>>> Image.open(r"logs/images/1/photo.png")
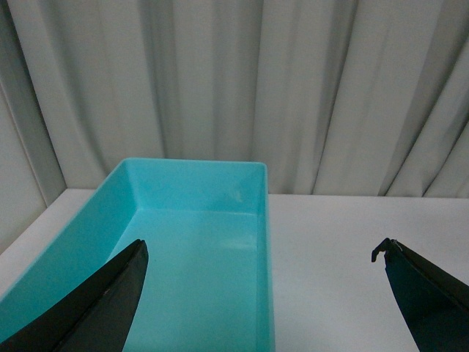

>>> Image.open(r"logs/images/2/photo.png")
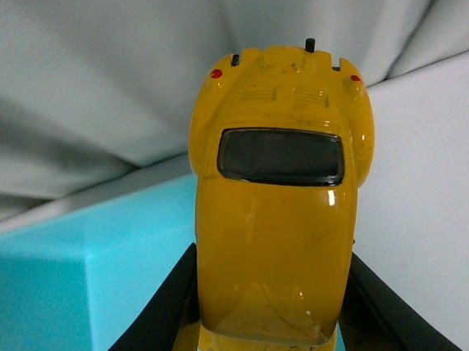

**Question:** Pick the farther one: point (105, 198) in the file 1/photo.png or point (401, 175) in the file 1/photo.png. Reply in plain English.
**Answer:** The more distant is point (401, 175) in the file 1/photo.png.

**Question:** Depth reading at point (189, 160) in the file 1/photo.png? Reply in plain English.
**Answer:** About 0.485 m from the camera.

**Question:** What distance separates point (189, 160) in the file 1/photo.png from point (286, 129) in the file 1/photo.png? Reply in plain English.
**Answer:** 0.173 m

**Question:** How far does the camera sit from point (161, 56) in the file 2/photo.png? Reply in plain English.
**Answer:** It's roughly 0.176 m from the lens.

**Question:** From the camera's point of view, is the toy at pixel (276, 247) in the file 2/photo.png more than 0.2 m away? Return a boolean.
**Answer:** false

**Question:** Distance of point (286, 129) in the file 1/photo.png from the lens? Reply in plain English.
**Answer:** Roughly 0.502 m from the viewpoint.

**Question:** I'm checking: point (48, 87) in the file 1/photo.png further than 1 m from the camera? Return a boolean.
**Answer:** false

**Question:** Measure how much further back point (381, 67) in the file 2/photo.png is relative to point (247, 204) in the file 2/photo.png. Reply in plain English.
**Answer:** By about 0.195 m.

